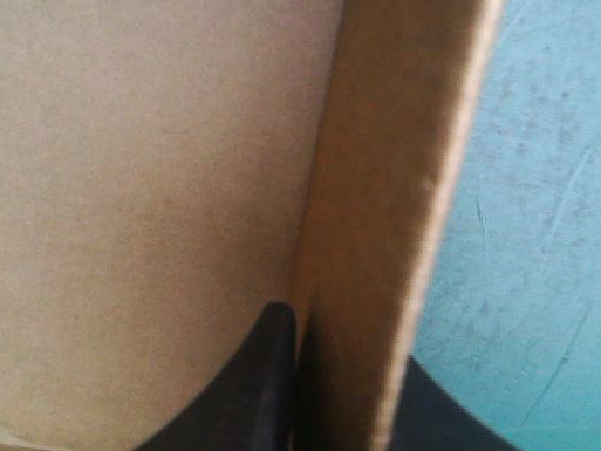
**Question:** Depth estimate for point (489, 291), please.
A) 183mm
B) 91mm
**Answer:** A) 183mm

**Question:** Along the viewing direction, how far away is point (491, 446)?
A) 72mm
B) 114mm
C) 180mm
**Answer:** A) 72mm

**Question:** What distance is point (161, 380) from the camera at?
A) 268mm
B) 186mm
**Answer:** B) 186mm

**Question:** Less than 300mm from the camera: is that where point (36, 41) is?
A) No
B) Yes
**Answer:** B) Yes

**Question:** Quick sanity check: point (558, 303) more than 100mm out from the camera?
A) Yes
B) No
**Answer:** A) Yes

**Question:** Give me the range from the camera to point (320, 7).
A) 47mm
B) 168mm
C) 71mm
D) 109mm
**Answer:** B) 168mm

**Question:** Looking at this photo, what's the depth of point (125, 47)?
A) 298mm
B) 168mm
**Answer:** B) 168mm

